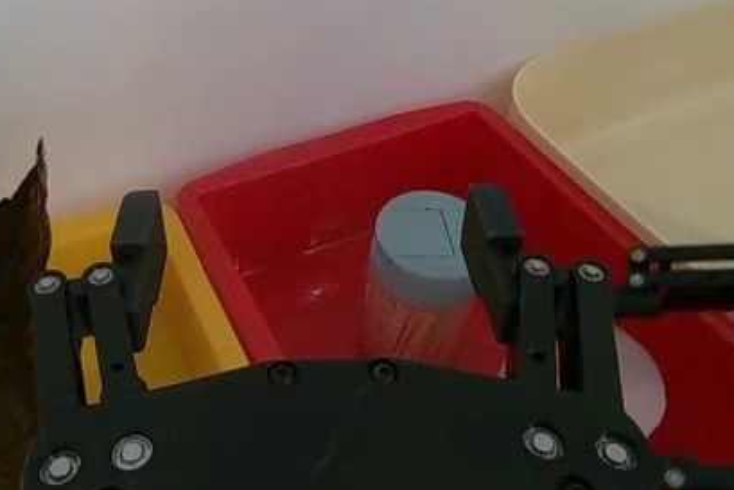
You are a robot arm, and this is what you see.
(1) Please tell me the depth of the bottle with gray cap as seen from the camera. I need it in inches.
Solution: About 11.4 in from the camera.
